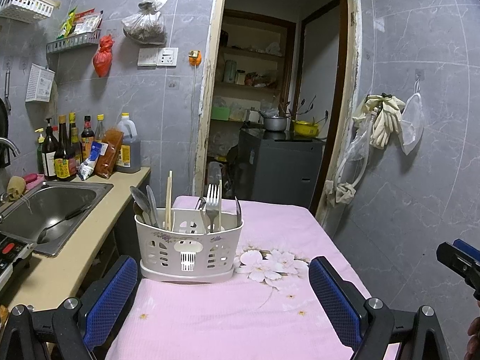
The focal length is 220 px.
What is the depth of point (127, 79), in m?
0.776
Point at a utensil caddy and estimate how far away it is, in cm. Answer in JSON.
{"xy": [182, 254], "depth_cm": 35.6}
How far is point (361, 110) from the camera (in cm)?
83.2
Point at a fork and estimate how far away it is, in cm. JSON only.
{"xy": [212, 203], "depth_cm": 39.7}
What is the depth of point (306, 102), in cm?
168.2
